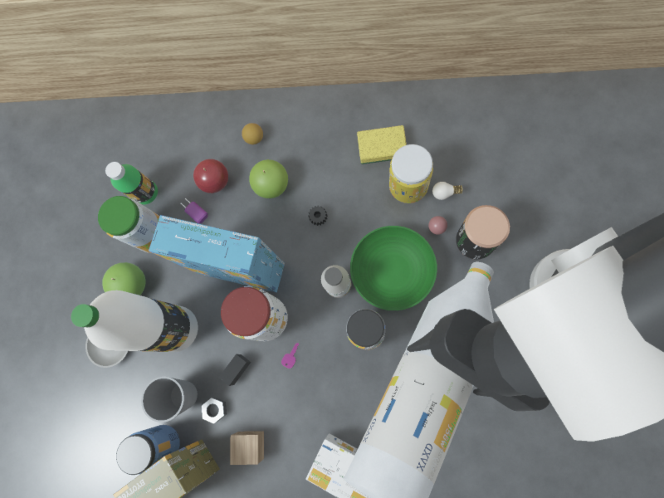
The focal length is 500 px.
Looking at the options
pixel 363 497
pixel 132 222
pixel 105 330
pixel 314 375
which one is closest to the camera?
pixel 105 330

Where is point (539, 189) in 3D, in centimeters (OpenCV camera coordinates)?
(39.5, -11.3, 95.4)

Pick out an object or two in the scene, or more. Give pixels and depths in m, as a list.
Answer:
- sponge (380, 144): 0.976 m
- jar (129, 222): 0.860 m
- cup (167, 398): 0.920 m

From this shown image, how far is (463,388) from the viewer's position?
0.558 m

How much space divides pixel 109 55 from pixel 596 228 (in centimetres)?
103.6

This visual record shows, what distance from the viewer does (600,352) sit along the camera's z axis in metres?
0.329

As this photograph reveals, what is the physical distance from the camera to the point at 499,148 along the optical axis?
979 millimetres

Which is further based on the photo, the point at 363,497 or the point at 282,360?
the point at 282,360

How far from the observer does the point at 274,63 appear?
3.566ft

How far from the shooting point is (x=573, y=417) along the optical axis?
35.0 centimetres

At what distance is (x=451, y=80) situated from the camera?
1.019 metres

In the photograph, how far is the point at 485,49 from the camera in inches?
40.94

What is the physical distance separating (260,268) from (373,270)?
238mm

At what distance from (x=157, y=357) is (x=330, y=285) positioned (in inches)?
14.77

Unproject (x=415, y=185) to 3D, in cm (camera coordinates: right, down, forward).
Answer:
(14.6, -11.1, 87.5)

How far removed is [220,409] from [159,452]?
4.79 inches

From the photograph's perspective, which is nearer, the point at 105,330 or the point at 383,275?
the point at 105,330

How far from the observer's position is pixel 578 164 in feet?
3.141
